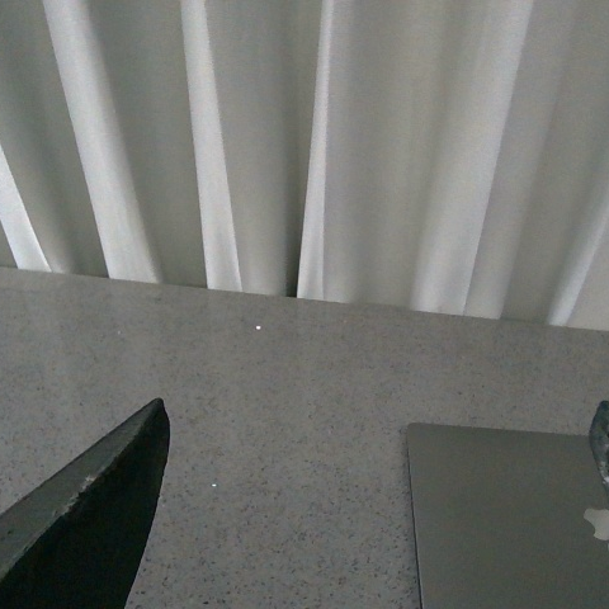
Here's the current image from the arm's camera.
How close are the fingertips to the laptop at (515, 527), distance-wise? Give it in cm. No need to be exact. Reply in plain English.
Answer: Close to 36 centimeters.
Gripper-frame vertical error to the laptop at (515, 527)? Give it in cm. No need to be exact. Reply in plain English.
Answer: Shift 28 centimeters down.
